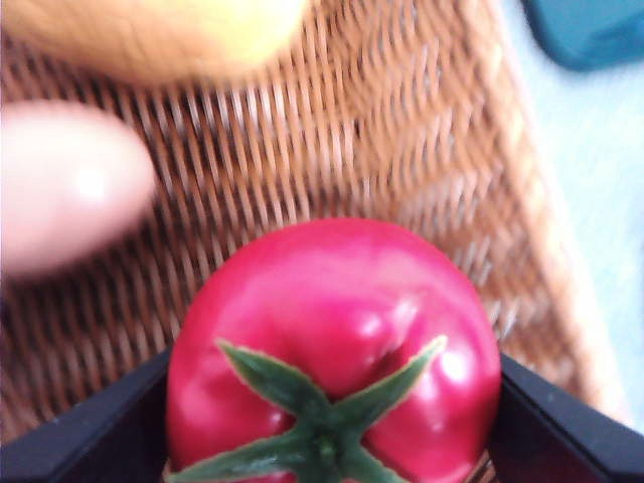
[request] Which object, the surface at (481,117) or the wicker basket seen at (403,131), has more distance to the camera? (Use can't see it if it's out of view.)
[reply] the wicker basket seen at (403,131)
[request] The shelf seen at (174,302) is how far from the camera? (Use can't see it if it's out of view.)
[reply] can't see it
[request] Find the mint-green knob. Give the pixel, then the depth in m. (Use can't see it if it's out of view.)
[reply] can't see it
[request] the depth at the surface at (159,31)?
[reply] 0.123m
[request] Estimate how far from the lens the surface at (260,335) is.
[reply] 0.091m
